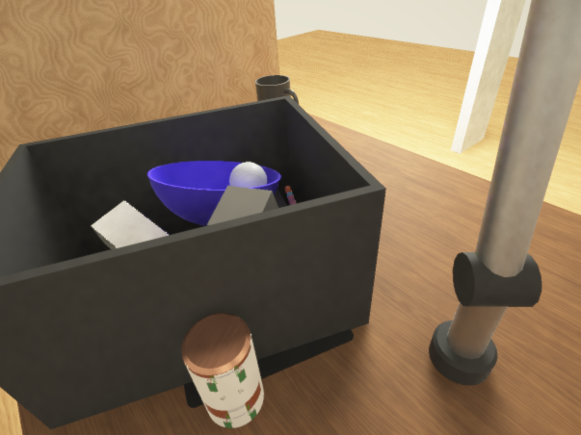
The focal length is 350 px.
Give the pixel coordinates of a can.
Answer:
(224, 369)

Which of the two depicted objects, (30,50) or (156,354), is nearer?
(156,354)

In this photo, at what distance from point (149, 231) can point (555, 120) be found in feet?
1.464

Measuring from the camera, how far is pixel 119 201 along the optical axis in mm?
566

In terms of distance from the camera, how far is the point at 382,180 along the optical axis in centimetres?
75.1

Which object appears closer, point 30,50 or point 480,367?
point 480,367

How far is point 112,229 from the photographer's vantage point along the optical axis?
18.40 inches

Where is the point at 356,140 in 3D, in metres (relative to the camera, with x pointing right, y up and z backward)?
(0.172, 0.199, -0.906)

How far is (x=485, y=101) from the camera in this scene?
7.265 feet

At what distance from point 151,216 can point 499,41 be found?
221.5 cm

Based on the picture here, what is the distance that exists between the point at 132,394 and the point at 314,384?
212 mm

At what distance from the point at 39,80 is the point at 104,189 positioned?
0.394m

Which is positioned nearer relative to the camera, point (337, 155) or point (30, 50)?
point (337, 155)

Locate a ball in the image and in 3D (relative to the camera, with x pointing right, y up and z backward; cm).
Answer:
[248,175], at (-6.1, 6.0, -49.7)

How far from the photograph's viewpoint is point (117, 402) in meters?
0.399

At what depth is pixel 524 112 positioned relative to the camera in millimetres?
258

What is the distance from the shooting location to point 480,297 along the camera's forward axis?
318 millimetres

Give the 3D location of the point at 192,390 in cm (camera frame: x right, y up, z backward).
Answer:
(-11.8, -20.7, -41.3)

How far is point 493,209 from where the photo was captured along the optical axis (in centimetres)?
29.9
